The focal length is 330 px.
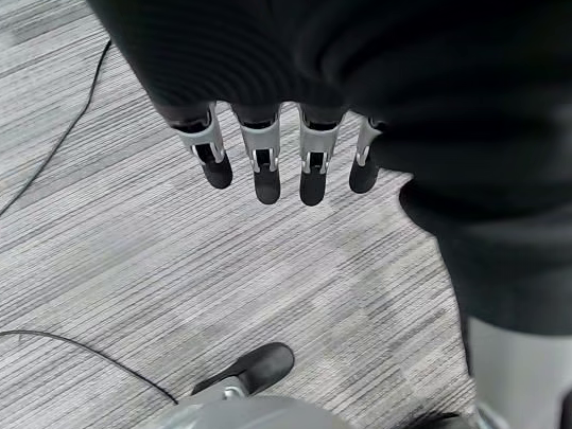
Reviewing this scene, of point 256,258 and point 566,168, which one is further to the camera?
point 256,258

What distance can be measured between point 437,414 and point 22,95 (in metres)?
0.985

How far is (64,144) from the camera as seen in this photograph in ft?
2.149

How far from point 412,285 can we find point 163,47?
2.066 ft

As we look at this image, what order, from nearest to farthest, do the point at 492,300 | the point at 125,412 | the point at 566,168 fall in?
the point at 566,168 < the point at 492,300 < the point at 125,412

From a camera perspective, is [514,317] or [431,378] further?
[431,378]

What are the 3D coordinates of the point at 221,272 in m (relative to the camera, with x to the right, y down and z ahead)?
(-0.117, 0.107, 0.597)

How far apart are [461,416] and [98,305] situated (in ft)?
2.124

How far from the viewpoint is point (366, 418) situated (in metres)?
0.533

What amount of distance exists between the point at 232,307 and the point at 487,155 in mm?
575

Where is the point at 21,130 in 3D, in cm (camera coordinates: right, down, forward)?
(-50.1, -15.7, 66.1)

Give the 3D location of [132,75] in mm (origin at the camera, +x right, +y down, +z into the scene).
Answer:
(-308, -277, 703)

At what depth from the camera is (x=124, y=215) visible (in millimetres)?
620

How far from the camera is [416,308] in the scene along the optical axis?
0.598 meters

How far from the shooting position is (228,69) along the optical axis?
0.230 feet

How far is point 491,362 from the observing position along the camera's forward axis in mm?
85

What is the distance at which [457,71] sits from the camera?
0.148ft

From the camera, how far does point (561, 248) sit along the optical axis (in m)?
0.050

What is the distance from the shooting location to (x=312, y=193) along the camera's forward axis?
0.212 metres

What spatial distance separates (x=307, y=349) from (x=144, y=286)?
0.307 m

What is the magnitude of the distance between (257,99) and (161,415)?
0.606 m

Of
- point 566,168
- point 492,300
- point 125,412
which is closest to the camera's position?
point 566,168
